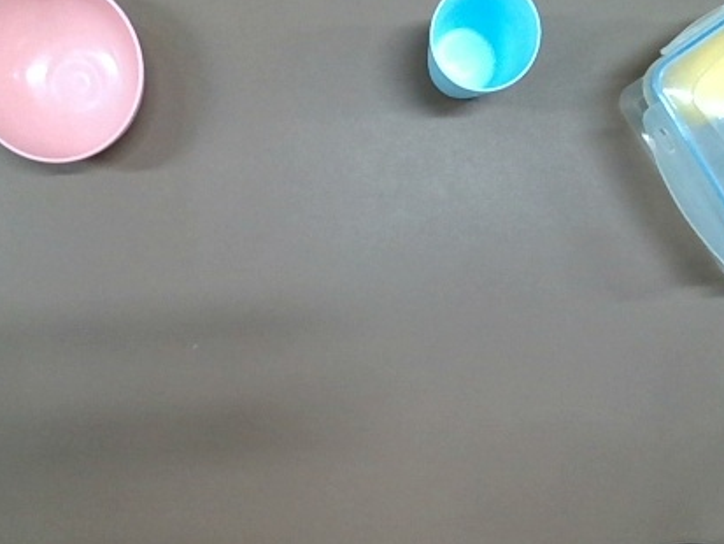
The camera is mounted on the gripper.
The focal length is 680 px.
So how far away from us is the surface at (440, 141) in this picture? Approximately 56.5 cm.
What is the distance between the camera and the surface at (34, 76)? 53.3 cm, roughly.
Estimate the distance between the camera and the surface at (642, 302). Depth: 58.0 cm.
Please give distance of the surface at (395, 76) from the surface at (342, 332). I'd say 21.3 cm.
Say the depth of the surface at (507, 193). That's 57.0 cm.
